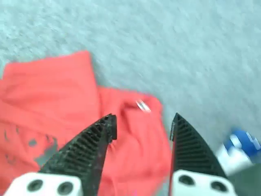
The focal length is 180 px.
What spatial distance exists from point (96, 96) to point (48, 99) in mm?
65

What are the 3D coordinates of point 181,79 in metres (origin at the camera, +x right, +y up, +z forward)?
(0.075, 0.023, 0.267)

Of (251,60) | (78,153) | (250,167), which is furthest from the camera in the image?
(251,60)

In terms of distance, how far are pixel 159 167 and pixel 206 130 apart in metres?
0.086

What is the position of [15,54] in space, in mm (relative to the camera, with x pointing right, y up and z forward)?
(-151, 55, 250)

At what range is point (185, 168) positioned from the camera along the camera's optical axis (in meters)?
0.084

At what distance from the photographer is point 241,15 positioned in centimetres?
27.5

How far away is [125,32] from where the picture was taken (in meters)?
0.261

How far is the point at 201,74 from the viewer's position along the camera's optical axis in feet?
0.882

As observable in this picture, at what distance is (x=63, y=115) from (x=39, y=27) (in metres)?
0.124

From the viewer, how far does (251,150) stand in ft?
0.845

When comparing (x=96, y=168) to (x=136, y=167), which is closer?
(x=96, y=168)

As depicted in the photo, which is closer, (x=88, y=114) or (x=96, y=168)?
(x=96, y=168)

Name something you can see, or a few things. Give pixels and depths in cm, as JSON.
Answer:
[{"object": "red shirt", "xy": [53, 93], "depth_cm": 25.4}]

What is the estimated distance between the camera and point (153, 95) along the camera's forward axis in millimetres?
264

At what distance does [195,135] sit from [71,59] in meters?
0.203

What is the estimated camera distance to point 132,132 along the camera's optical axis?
262 millimetres

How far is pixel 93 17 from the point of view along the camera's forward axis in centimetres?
25.8
